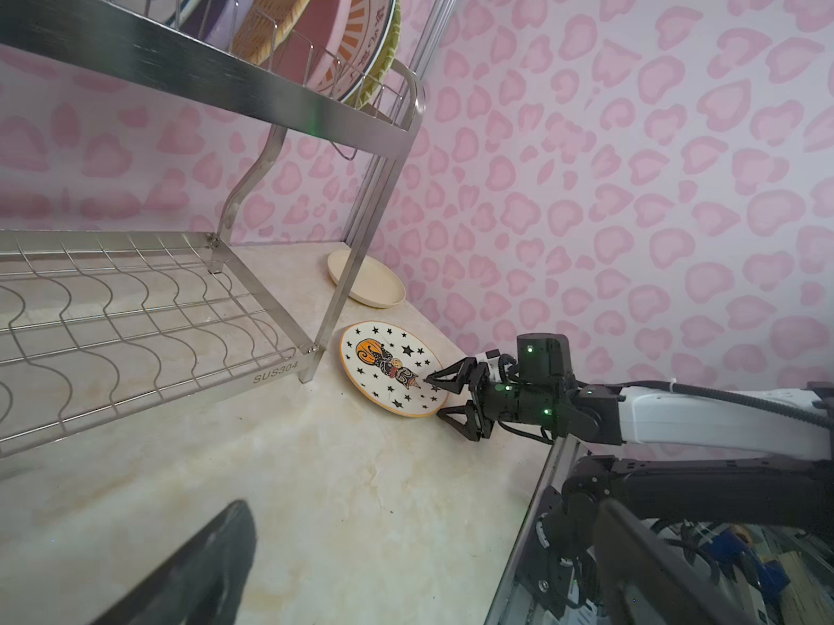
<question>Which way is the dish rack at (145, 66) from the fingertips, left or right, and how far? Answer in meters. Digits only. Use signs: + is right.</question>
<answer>-0.143</answer>
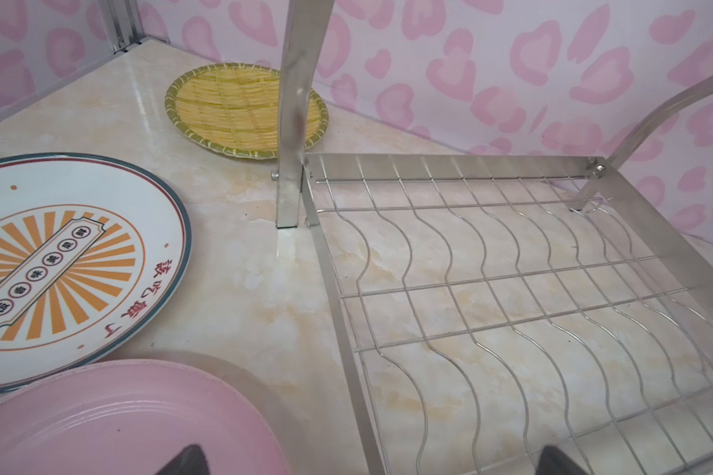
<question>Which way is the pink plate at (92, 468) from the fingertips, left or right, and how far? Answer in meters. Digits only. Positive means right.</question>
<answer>-0.155</answer>
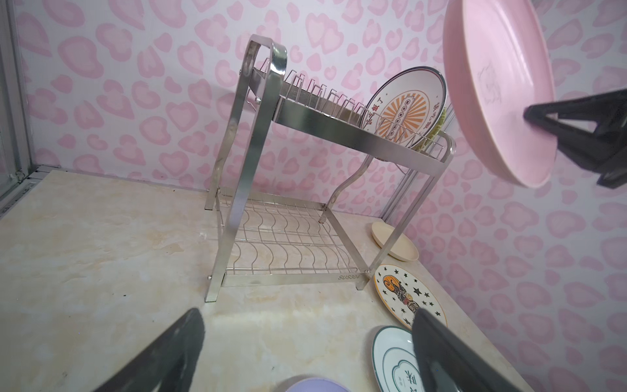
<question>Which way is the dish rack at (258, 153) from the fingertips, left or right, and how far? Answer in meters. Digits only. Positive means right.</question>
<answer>-0.059</answer>
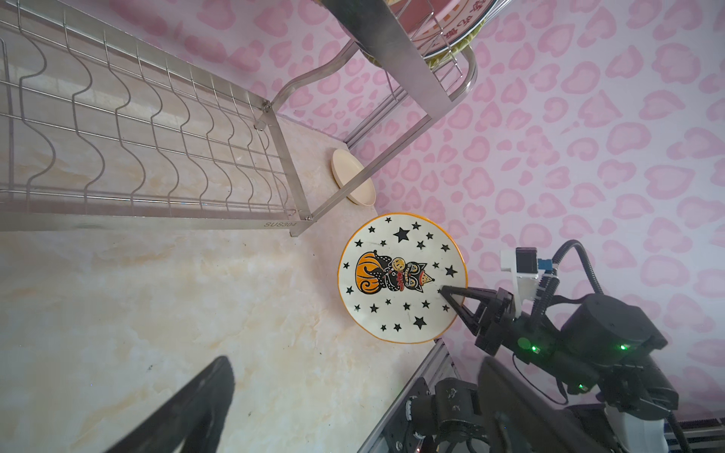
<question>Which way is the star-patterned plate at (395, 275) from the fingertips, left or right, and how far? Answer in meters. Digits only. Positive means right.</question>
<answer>+0.081</answer>
